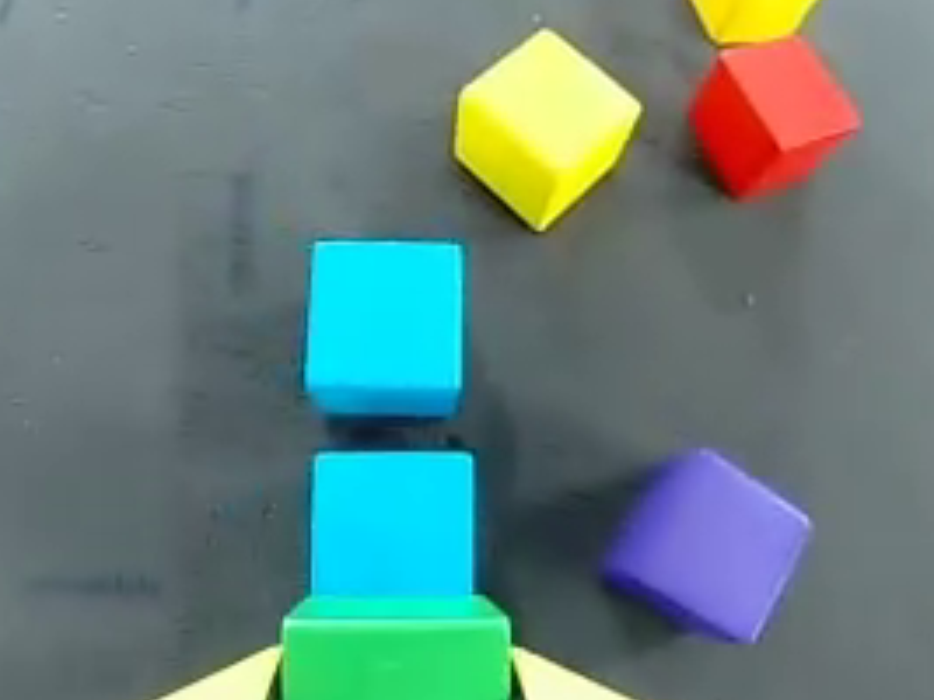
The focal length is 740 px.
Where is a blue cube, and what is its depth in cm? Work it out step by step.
Pixel: (386, 295)
Endpoints: (309, 329), (460, 329)
Apparent span = 460 − 309 = 151 px
True span ≈ 2.9 cm
Depth = focal length × true span ÷ apparent span = 740 × 2.9 ÷ 151 = 14.2 cm
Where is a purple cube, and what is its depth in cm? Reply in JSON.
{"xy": [704, 547], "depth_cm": 13.3}
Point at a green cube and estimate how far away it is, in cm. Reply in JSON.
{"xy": [397, 680], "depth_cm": 9.3}
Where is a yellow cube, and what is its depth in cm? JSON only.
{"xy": [543, 120], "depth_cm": 15.3}
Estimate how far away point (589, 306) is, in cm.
17.5
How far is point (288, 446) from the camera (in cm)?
16.9
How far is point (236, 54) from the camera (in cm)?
19.4
